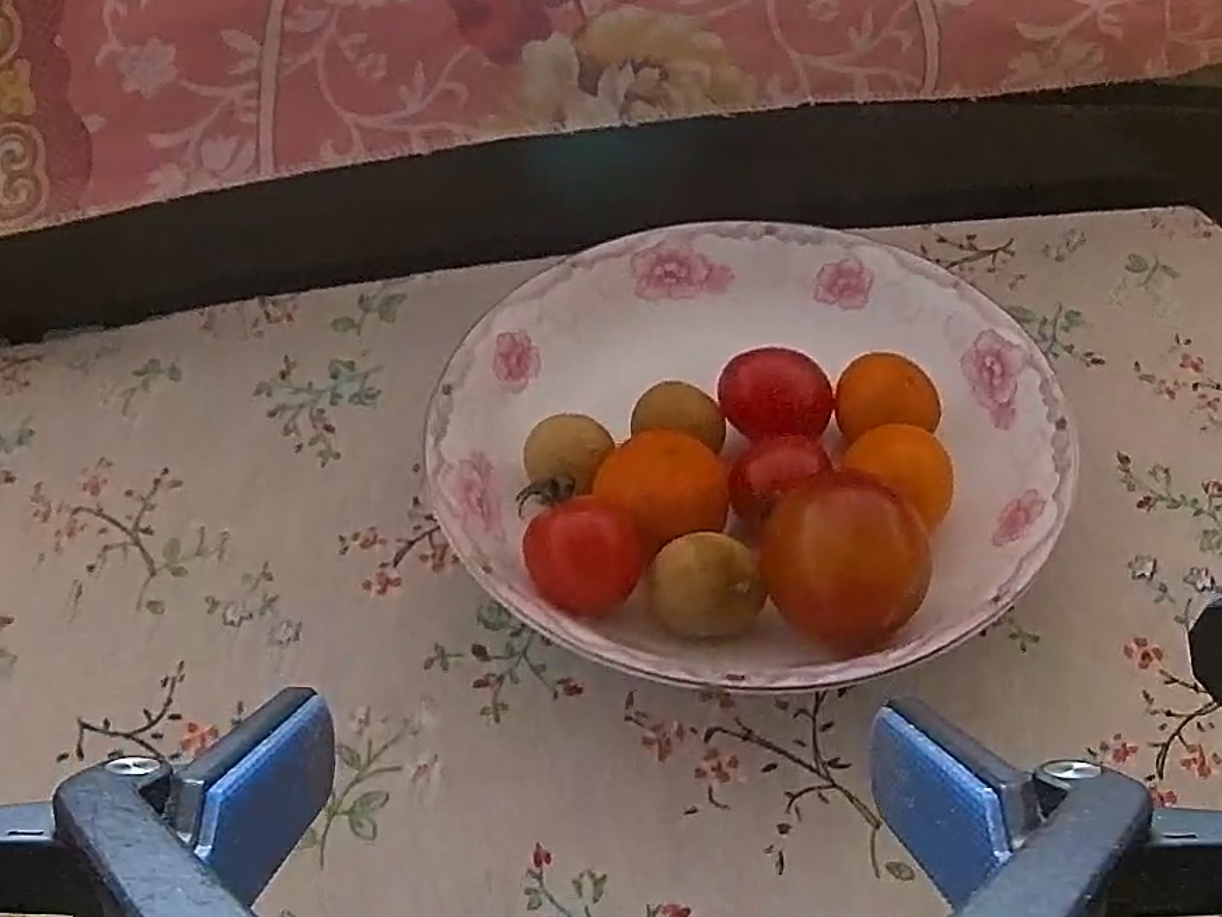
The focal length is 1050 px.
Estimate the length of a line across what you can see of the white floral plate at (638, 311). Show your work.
Real size ≈ 17.6 cm
Edge pixels: (425, 457), (1075, 457)
Size in pixels = 1075 - 425 = 650 px
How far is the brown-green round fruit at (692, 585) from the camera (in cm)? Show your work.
Real size ≈ 2.8 cm
Edge pixels: (646, 585), (764, 585)
Size in pixels = 764 - 646 = 118 px
Distance from the camera = focal length × real size / size in pixels = 1050 × 2.8 / 118 = 24.9 cm
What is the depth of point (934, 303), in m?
0.32
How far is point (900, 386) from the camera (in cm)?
29.0
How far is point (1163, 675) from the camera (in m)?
0.25
